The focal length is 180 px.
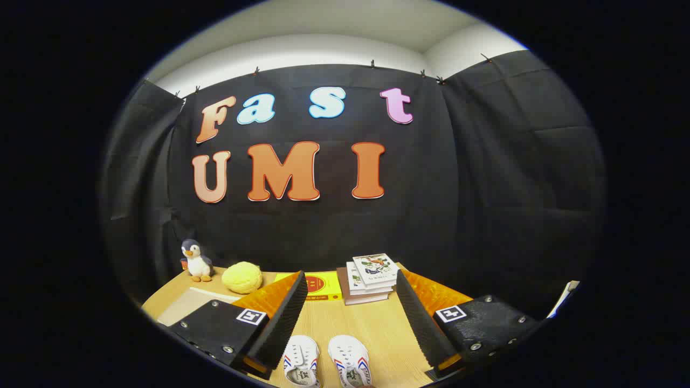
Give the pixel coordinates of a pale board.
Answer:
(188,304)

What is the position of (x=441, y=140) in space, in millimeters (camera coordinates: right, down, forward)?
(566, -429, 936)

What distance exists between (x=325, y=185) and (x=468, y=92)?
116.3cm

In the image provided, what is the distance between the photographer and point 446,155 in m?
0.947

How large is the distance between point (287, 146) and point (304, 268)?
2.472 feet

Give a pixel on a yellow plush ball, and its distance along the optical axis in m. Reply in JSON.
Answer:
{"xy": [242, 277], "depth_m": 0.504}

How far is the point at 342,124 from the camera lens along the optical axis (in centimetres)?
85.2

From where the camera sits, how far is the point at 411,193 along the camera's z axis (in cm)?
94.1

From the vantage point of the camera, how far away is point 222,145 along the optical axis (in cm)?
76.9

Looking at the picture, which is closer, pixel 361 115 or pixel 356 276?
pixel 356 276

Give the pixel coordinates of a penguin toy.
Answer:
(196, 261)

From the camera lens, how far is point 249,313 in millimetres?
65

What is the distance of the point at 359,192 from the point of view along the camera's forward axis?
0.902 meters

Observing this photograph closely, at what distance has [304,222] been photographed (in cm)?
87.4

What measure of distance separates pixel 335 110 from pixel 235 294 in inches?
43.37

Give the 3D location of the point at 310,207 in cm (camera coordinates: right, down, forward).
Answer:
(-19.9, 3.5, 87.2)

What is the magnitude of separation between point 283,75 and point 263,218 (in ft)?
3.305

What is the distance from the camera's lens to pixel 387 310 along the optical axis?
0.469 meters

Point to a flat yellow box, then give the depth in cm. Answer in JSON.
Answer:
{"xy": [318, 285], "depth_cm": 59.5}

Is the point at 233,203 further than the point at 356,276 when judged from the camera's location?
Yes

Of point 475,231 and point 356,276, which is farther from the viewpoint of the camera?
point 475,231
